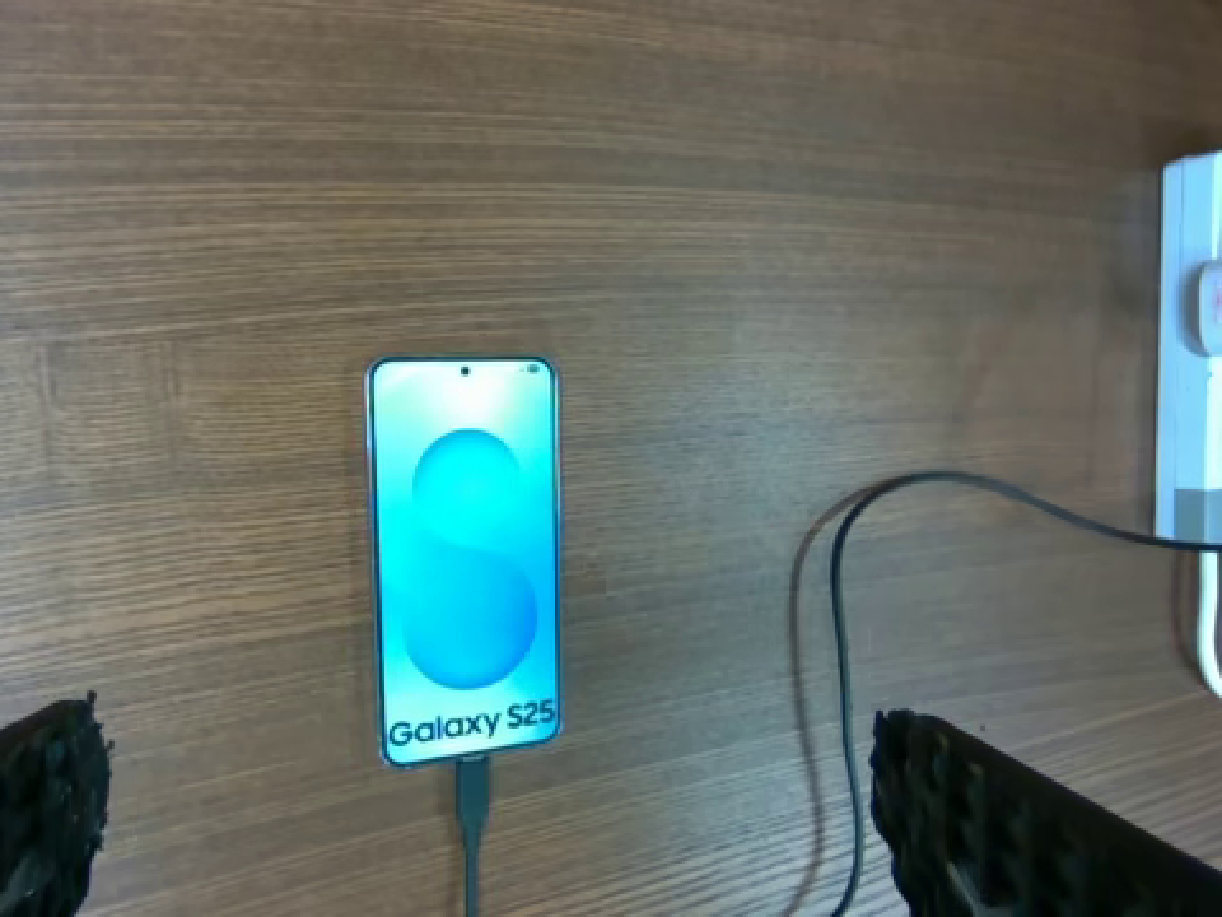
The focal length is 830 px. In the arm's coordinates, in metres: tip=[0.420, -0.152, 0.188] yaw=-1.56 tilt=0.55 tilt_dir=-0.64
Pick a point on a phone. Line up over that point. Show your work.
Phone: pixel (462, 411)
Spot straight below the gripper: (297, 541)
Error right in the picture ≈ 0.056 m
Error up in the picture ≈ 0.045 m
Picture right, in the arm's axes = (cos(yaw), sin(yaw)) = (cos(-1.56), sin(-1.56)) = (0.011, -1.000)
Picture up, in the arm's axes = (-sin(yaw), cos(yaw)) = (1.000, 0.011)
Move = error right × picture right + error up × picture up = 0.056 × (0.011, -1.000) + 0.045 × (1.000, 0.011) = (0.046, -0.056) m
Target = tip + move = (0.420, -0.152) + (0.046, -0.056) = (0.466, -0.208) m
Length of the move = √(0.046² + (-0.056)²) = 0.072 m
Already lined up (within 0.02 m)? 0.072 ≥ 0.02, so no
